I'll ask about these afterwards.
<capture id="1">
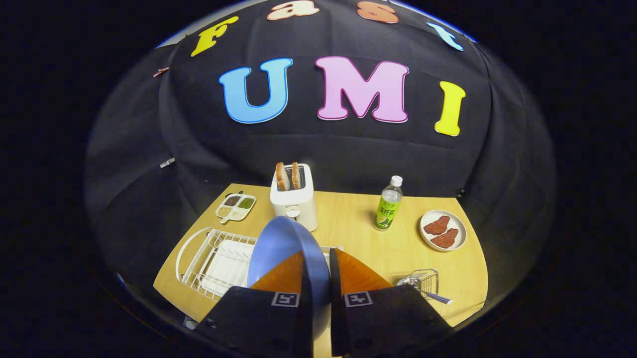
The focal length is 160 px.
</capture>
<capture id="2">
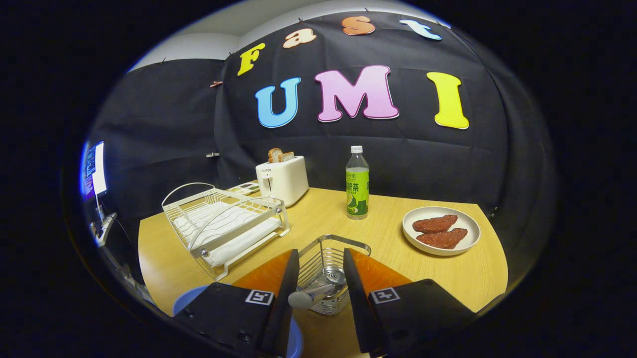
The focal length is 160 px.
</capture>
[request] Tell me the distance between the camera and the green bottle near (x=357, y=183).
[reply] 16.0 inches
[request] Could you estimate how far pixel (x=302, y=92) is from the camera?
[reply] 26.8 inches
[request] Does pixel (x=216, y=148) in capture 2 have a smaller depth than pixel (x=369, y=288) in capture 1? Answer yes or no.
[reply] no
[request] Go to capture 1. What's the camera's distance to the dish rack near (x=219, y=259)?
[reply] 14.9 inches
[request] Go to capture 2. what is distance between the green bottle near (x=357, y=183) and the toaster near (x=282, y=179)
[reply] 9.5 inches
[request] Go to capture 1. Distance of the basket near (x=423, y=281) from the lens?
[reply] 12.4 inches
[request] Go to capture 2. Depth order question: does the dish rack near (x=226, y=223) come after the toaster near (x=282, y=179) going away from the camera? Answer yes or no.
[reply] no
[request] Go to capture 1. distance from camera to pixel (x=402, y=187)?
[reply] 29.7 inches
